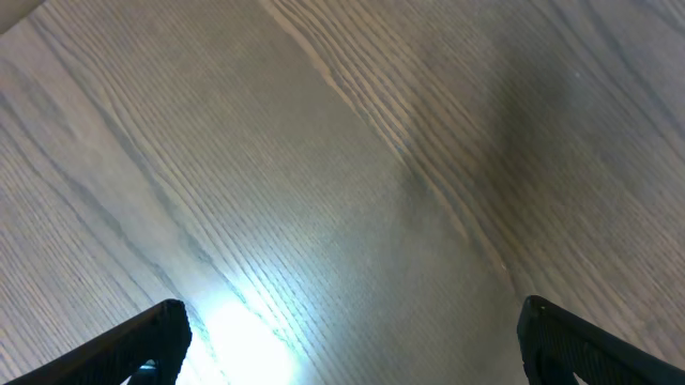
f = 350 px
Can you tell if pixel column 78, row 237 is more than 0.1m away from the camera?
Yep.
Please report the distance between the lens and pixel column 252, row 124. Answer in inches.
Approximately 13.0in.
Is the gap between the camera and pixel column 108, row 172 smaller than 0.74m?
Yep.
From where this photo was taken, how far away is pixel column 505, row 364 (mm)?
Approximately 305mm.
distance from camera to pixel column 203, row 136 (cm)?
Approximately 33.1cm.
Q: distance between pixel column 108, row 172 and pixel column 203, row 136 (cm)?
Approximately 9.8cm.
